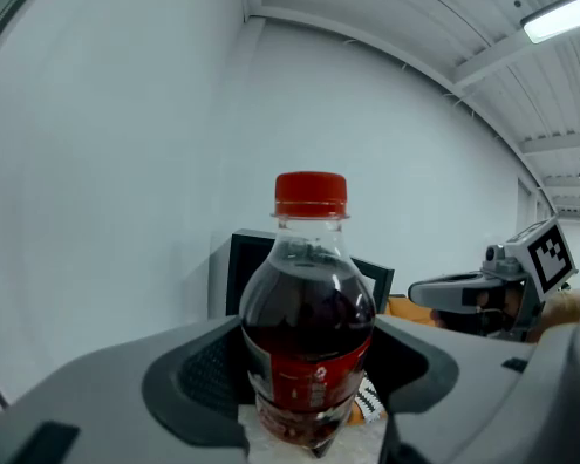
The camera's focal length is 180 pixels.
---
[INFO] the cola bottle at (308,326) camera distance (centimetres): 7.8
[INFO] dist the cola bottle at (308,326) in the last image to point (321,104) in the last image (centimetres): 138.3
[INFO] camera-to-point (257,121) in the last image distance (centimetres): 102.0
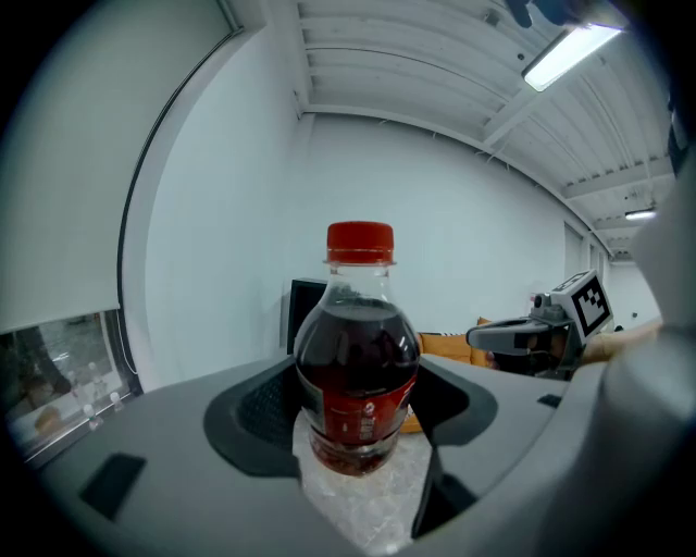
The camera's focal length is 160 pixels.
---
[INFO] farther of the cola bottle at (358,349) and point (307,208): point (307,208)
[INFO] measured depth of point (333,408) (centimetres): 7.9
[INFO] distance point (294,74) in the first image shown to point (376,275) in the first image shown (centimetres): 139.2
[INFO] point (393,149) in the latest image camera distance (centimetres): 135.9
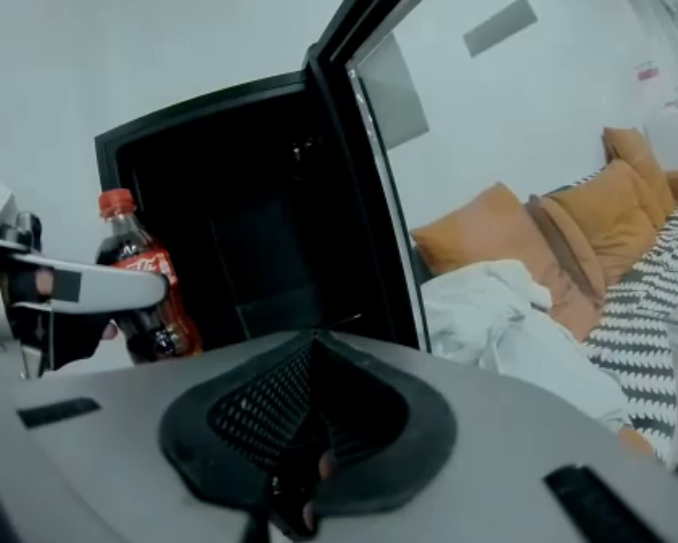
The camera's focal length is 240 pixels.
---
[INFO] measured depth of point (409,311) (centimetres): 30.6
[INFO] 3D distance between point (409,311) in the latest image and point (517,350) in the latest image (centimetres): 17.2
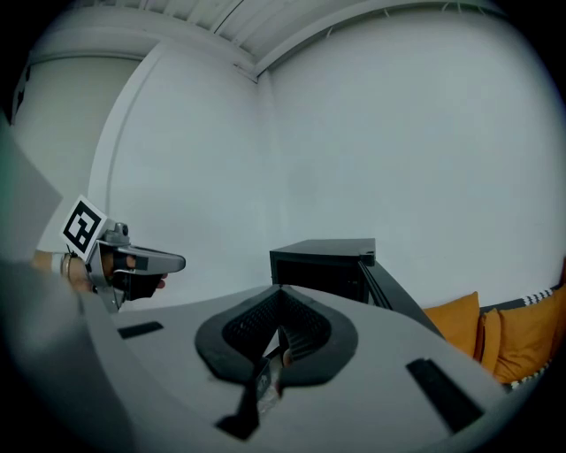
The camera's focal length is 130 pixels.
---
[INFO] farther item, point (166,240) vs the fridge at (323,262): point (166,240)
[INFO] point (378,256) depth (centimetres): 56.8
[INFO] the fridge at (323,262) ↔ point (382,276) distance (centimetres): 22.4
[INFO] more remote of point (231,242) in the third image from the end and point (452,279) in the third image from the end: point (452,279) in the third image from the end
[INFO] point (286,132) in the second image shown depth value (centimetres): 112.0
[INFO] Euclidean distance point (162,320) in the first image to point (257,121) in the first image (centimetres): 124.4
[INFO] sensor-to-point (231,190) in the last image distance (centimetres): 77.2
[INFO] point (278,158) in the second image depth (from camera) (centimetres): 113.5
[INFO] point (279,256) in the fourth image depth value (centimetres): 52.2
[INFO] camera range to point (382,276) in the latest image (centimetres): 19.9
